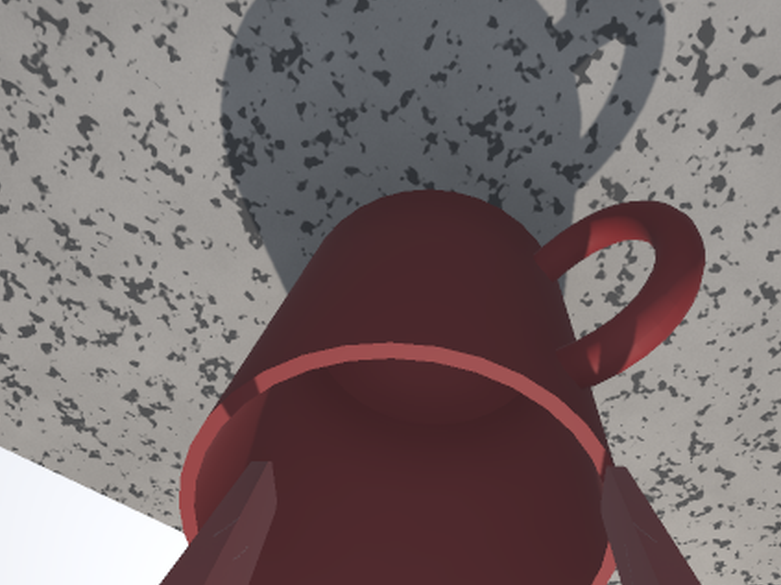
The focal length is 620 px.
With respect to the gripper, is the surface at (x=521, y=275) located on the left or on the right?
right

Need the vertical delta between the gripper's pointing axis and the surface at (x=521, y=275) in end-effector coordinates. Report lengths in mm. Use signs: + is down.
-22

How far is the surface at (x=521, y=275) in front of your fingers, counting only the gripper's forward direction? Report lengths in mm.
53

Which side of the fingers is the mug on, and how far over? Report lengths in mm. Use signs: + is right.
-4

Suppose you drive the end effector forward by 56 mm. Would you still come up short of the mug?
yes

